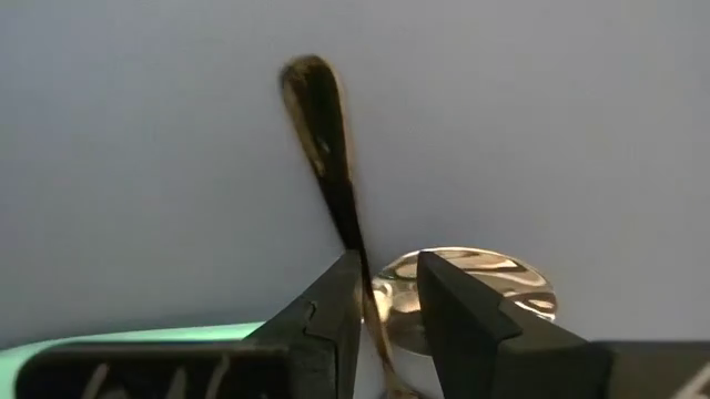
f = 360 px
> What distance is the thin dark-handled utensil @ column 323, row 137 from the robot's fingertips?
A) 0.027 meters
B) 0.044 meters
B) 0.044 meters
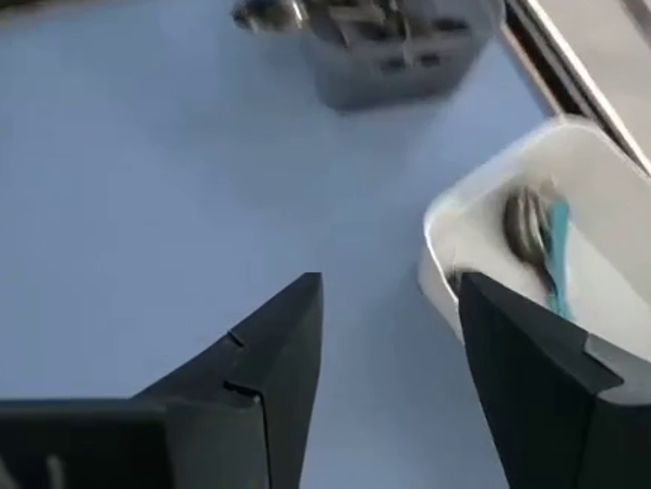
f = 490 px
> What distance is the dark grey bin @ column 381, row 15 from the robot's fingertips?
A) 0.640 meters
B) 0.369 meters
B) 0.369 meters
